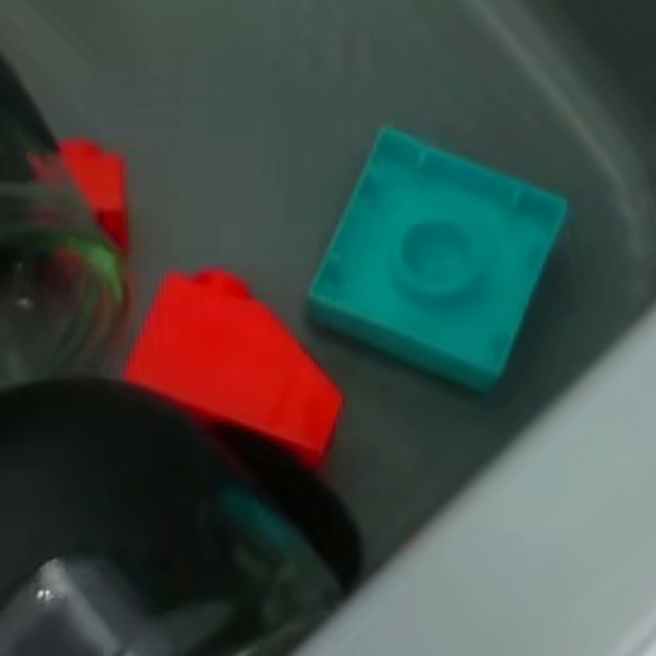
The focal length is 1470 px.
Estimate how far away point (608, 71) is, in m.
0.242
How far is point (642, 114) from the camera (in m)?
0.241
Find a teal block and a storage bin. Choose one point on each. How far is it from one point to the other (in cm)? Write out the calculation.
Teal block: pixel (442, 261), depth ~ 23.2 cm
Storage bin: pixel (572, 635), depth ~ 6.8 cm
Difference across the image ~ 3.9 cm
Depth difference = 23.2 - 6.8 = 16.4 cm
Distance = sqrt(difference across the image**2 + depth difference**2) = sqrt(3.9**2 + 16.4**2) = 16.9 cm
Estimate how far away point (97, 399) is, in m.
0.165
